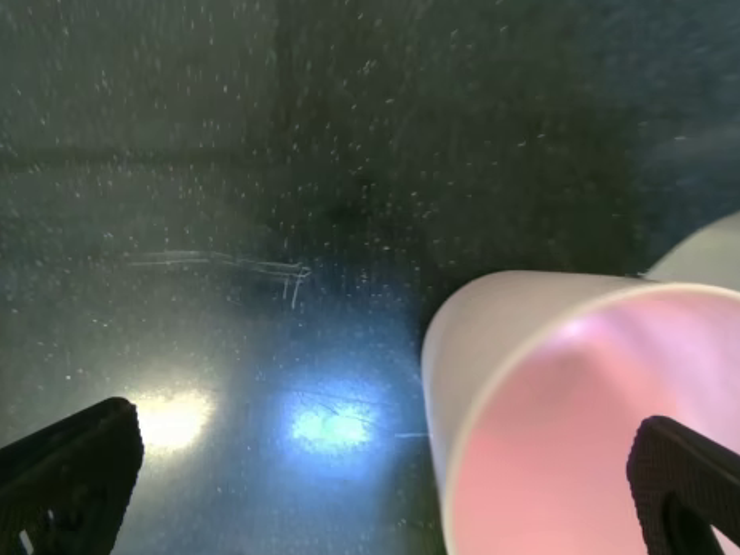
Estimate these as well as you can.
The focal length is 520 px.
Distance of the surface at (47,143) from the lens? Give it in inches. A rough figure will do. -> 6 inches
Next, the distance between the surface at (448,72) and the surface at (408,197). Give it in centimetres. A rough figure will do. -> 4 centimetres
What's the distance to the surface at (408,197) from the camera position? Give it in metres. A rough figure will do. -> 0.16 metres
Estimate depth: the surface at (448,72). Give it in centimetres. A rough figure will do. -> 15 centimetres
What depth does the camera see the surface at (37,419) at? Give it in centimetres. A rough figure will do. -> 15 centimetres
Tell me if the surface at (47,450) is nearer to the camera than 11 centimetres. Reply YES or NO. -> YES
